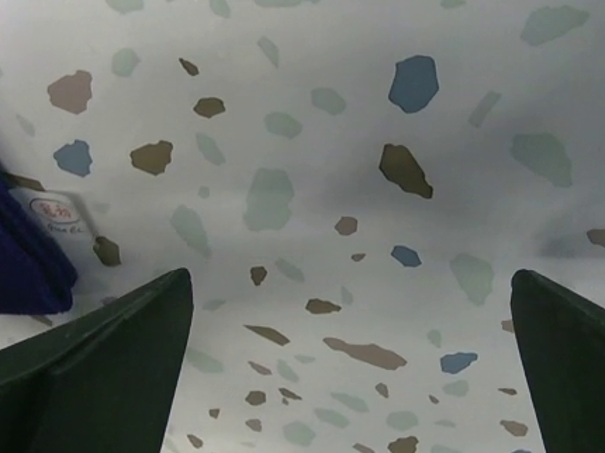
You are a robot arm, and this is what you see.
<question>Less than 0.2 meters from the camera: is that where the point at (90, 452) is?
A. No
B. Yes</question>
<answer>B</answer>
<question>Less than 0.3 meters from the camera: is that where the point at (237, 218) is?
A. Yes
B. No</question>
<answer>A</answer>
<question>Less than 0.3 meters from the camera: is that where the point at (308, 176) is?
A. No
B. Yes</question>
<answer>B</answer>
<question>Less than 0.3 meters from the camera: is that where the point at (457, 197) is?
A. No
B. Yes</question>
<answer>B</answer>
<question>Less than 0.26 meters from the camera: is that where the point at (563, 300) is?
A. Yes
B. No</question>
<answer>A</answer>
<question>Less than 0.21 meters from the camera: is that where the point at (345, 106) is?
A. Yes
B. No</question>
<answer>A</answer>
